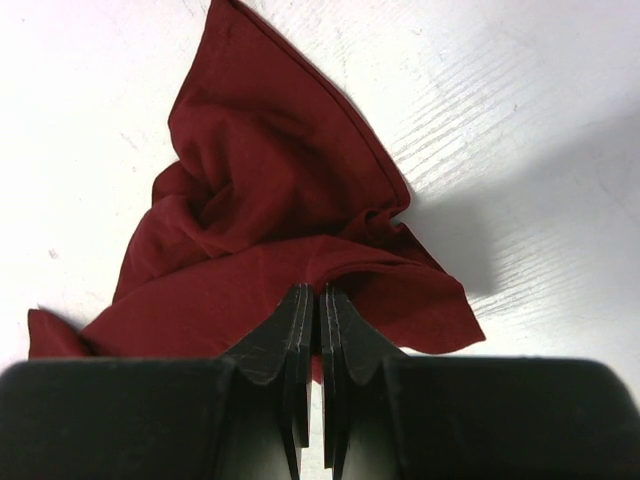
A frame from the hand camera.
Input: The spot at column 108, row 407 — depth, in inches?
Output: The depth is 1.2 inches.
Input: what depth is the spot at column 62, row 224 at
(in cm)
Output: 42.0 centimeters or so.
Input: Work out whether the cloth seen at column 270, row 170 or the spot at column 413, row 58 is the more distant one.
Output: The farther one is the cloth seen at column 270, row 170.
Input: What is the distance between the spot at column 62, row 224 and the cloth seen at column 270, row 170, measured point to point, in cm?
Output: Just about 29.8 centimeters.
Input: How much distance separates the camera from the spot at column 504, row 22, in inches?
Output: Roughly 7.2 inches.
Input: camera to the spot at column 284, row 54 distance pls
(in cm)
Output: Its depth is about 23.6 centimeters.
